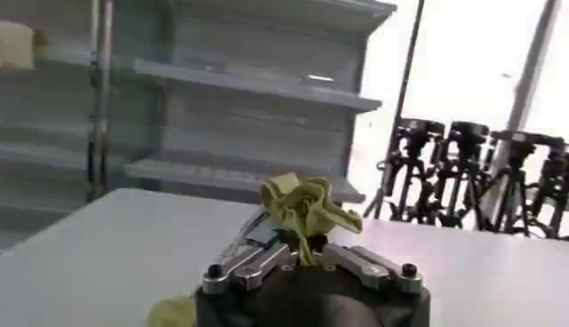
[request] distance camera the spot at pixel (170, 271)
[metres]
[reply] 0.362
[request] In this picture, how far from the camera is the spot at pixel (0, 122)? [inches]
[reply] 50.4
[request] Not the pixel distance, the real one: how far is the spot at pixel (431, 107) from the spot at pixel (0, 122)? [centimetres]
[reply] 212.6
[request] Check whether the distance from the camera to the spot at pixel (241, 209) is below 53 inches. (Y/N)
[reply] Y
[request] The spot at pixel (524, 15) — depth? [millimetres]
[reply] 1650
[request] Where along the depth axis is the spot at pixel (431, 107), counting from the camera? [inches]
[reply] 65.7
